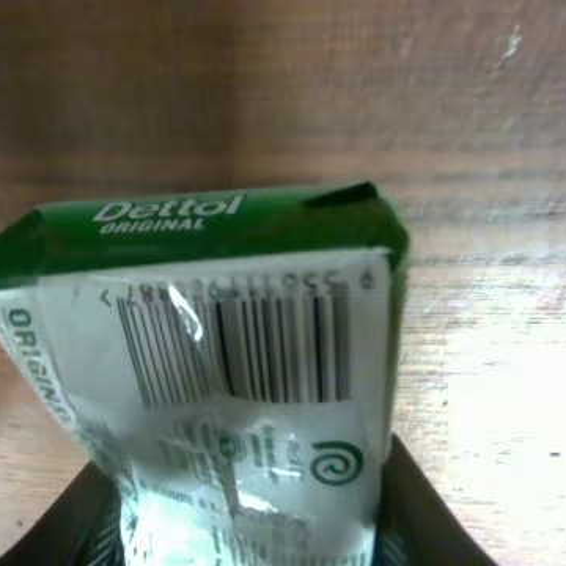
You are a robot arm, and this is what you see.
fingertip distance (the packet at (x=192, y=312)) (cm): 4.7
